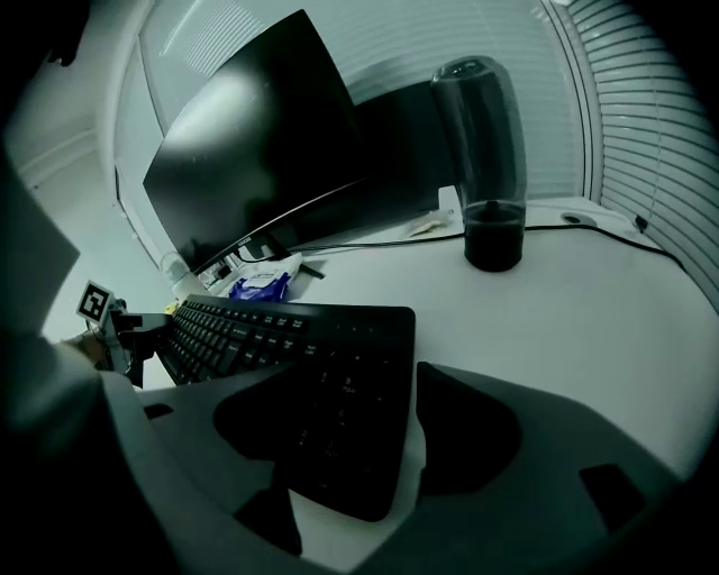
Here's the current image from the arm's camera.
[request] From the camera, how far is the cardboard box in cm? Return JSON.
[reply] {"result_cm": null}
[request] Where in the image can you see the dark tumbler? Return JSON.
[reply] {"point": [490, 169]}
